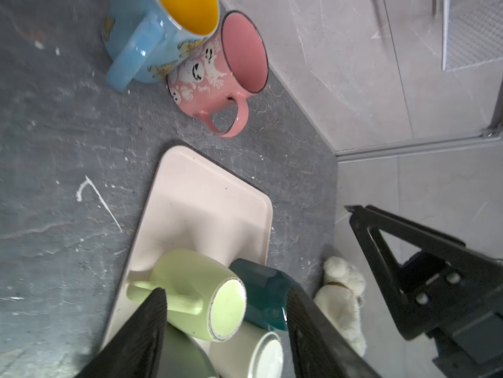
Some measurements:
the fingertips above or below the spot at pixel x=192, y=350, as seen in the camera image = above
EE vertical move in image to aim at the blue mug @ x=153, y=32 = up
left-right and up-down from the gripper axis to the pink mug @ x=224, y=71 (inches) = left: 0.1 / up: 3.3
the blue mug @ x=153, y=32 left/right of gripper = left
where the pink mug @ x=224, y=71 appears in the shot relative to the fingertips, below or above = above
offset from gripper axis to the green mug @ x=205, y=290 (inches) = left: 0.8 / down: 3.8
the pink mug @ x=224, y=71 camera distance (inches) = 9.2
